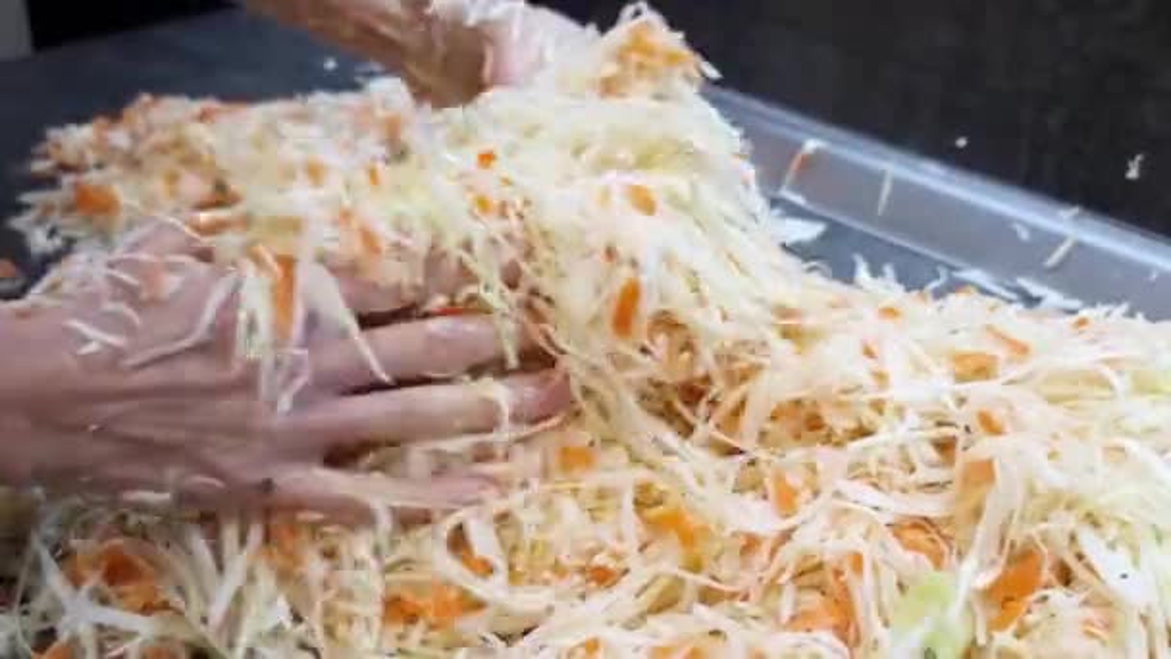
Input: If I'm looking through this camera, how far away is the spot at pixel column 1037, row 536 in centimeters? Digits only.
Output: 68.1
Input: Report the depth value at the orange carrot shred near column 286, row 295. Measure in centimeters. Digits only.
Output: 69.1
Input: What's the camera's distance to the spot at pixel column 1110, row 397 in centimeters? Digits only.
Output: 73.0
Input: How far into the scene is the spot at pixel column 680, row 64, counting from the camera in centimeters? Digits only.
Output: 79.8
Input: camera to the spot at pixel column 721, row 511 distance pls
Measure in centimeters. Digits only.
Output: 70.9
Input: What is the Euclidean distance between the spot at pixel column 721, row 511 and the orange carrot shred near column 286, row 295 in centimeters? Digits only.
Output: 14.3
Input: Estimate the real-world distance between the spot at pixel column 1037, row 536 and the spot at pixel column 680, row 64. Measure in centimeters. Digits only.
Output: 21.1
